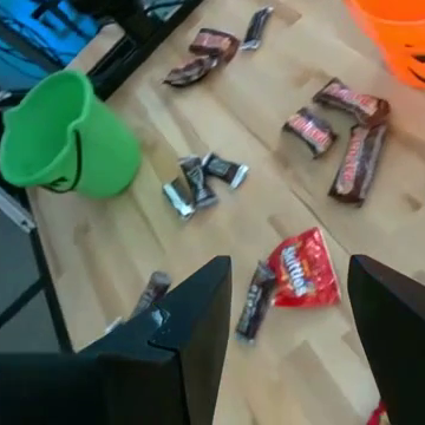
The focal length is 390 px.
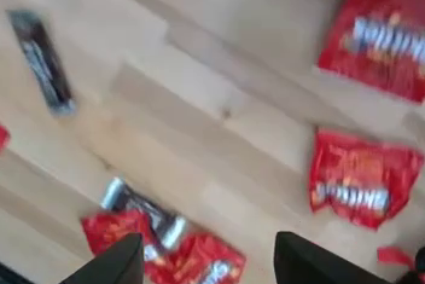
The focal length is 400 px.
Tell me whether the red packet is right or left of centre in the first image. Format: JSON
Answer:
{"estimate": "right"}
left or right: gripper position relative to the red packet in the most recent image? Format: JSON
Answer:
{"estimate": "left"}
